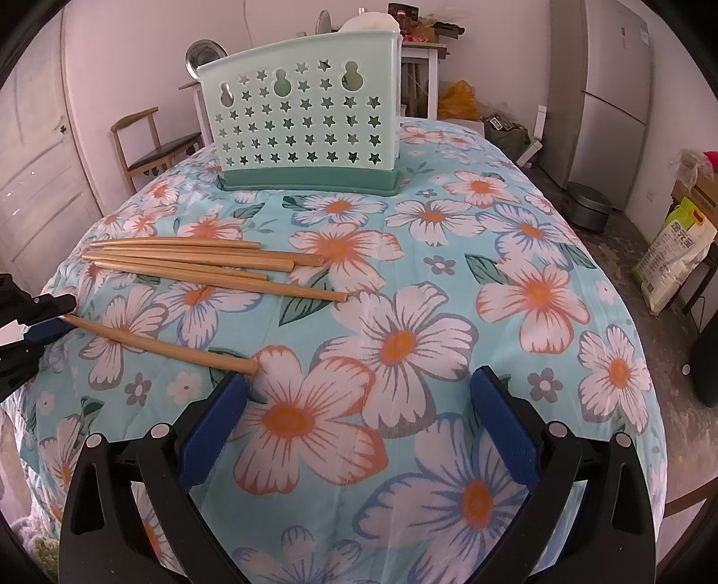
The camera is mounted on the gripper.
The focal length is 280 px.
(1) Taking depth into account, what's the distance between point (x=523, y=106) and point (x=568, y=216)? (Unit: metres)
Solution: 1.100 metres
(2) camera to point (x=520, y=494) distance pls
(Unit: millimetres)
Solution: 63 millimetres
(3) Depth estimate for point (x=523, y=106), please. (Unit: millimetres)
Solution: 1434 millimetres
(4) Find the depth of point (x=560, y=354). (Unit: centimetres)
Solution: 10.2 centimetres
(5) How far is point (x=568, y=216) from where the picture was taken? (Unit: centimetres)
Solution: 108.1 centimetres
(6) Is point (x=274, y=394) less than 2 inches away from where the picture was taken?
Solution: No
